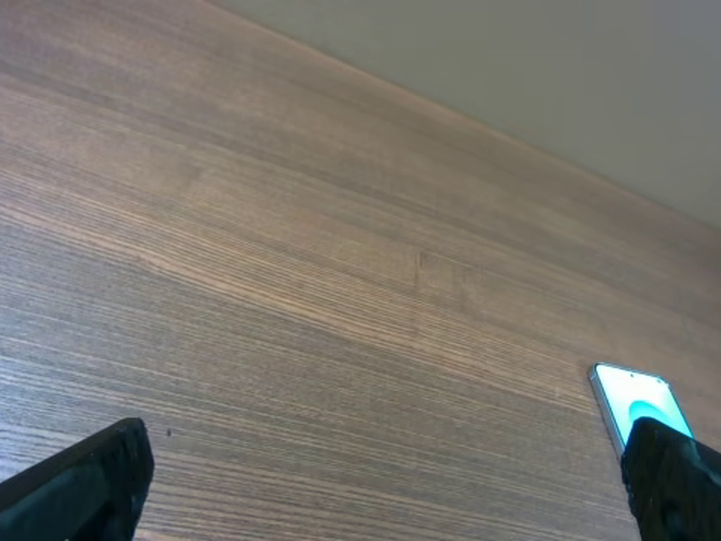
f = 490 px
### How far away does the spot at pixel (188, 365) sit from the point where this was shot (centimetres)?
~23.8 cm

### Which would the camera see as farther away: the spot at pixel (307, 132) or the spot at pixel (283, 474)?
The spot at pixel (307, 132)

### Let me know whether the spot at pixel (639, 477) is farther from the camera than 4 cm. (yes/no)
Yes

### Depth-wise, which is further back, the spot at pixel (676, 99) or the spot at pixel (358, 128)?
The spot at pixel (676, 99)

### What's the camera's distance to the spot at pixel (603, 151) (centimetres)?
~59.0 cm

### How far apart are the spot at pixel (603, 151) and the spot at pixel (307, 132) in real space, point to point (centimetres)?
~39.0 cm

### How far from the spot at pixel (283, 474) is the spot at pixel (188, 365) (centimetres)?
~6.8 cm

